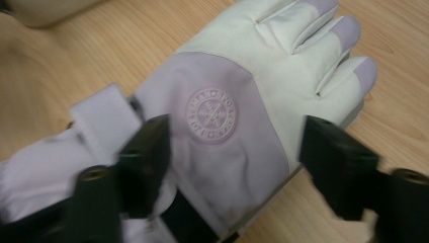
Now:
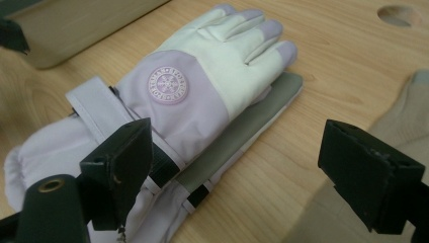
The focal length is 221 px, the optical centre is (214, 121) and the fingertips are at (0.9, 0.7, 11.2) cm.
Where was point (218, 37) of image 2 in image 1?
[284, 45]
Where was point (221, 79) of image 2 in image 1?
[283, 115]
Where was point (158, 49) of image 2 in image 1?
[197, 43]
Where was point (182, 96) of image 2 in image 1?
[229, 132]
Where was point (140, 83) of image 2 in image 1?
[175, 106]
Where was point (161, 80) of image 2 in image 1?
[204, 108]
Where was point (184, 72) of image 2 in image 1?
[235, 96]
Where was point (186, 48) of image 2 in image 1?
[240, 56]
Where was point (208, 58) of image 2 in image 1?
[269, 78]
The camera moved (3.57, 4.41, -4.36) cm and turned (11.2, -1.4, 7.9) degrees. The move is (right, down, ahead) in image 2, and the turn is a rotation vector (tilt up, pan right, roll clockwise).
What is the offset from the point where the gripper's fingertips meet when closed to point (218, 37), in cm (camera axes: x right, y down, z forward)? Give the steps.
Match in image 1: (284, 45)
Lens distortion: small
Without the rotation = (284, 45) rotated by (-11.2, 1.4, -7.9) degrees = (279, 82)
Shift in x = 279 − 218 = 61 px
Pixels from centre = 279 − 214 = 65 px
Depth = (focal length × move right − pixels from centre × move ahead) / shift = (221 × 3.57 − 65 × (-4.36)) / 61 = (788.97 − (-283.4)) / 61 = 1072.37 / 61 = 17.6 cm
Right of the camera = (x − centre x) × depth / focal length = (218 − 214) × 17.6 / 221 = 0.3 cm
Down from the camera = (y − centre y) × depth / focal length = (37 − 121) × 17.6 / 221 = -6.7 cm
From the fingertips = (right, down, depth) − fingertips = (0.3, -6.7, 17.6) − (0.9, 0.7, 11.2) = (-0.6, -7.4, 6.4) cm
Between the fingers? no
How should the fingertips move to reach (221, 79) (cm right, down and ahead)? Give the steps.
Match in image 1: (283, 115)
Lens distortion: small
Without the rotation = (283, 115) rotated by (-11.2, 1.4, -7.9) degrees = (291, 148)
Shift in x = 291 − 221 = 70 px
Pixels from centre = 291 − 214 = 77 px
Depth = (focal length × move right − pixels from centre × move ahead) / shift = (221 × 3.57 − 77 × (-4.36)) / 70 = (788.97 − (-335.72)) / 70 = 1124.69 / 70 = 16.1 cm
Right of the camera = (x − centre x) × depth / focal length = (221 − 214) × 16.1 / 221 = 0.5 cm
Down from the camera = (y − centre y) × depth / focal length = (79 − 121) × 16.1 / 221 = -3.1 cm
From the fingertips = (right, down, depth) − fingertips = (0.5, -3.1, 16.1) − (0.9, 0.7, 11.2) = (-0.4, -3.8, 4.9) cm
Between the fingers? no
